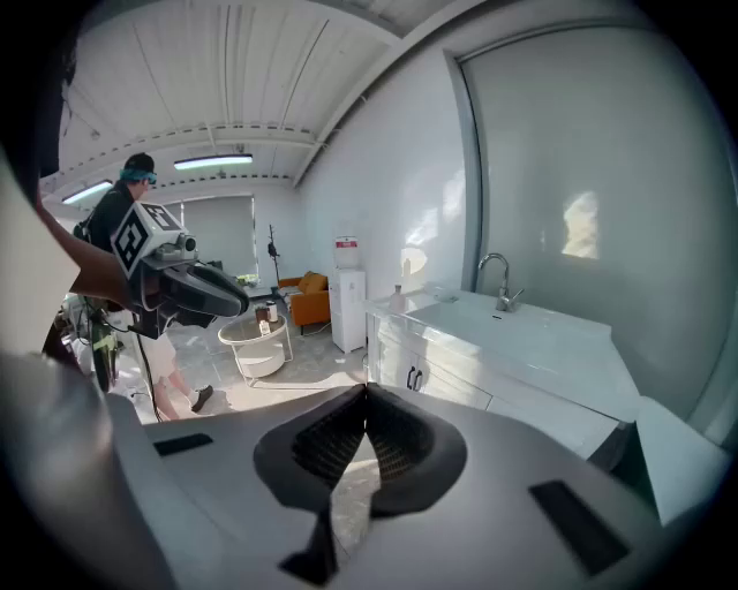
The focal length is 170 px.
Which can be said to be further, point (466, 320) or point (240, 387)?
point (240, 387)

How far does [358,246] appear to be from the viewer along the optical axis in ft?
5.766

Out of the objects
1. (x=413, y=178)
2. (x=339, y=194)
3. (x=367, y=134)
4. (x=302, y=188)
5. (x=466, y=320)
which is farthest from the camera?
(x=302, y=188)

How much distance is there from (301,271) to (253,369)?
10.378ft

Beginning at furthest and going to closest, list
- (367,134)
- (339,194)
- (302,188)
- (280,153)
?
1. (302,188)
2. (280,153)
3. (339,194)
4. (367,134)

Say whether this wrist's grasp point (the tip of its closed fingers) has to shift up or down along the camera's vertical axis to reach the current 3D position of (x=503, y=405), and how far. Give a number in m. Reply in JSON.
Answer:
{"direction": "down", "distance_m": 0.252}

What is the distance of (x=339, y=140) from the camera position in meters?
1.849

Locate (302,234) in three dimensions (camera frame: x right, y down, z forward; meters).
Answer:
(-1.603, -1.479, 3.864)

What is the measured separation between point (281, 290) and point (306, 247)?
1.137 meters

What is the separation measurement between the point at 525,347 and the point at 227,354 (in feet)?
8.144

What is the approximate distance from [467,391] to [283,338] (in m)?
1.659

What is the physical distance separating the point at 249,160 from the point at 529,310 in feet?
11.969

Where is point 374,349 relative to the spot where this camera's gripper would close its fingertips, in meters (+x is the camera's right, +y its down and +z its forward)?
(0.028, 0.232, 0.804)

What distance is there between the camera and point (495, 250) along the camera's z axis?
0.860 metres

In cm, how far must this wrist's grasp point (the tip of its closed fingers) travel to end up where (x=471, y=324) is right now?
69.0

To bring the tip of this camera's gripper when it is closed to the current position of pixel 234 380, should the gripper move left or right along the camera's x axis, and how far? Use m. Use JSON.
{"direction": "left", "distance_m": 1.214}

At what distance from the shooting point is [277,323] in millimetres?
1452

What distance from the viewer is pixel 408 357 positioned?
2.266 ft

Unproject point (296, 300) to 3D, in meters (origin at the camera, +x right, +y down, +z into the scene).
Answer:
(-0.890, 0.044, 2.027)

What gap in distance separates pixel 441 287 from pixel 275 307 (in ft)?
4.459

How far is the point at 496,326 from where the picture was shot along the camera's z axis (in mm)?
610

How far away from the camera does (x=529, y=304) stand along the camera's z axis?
2.409 ft

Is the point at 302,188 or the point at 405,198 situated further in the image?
the point at 302,188

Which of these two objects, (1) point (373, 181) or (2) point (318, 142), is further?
(2) point (318, 142)

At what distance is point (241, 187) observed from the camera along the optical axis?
3.183 meters

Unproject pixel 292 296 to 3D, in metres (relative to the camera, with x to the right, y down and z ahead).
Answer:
(-0.941, 0.001, 2.004)

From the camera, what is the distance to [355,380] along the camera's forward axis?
1.402 m
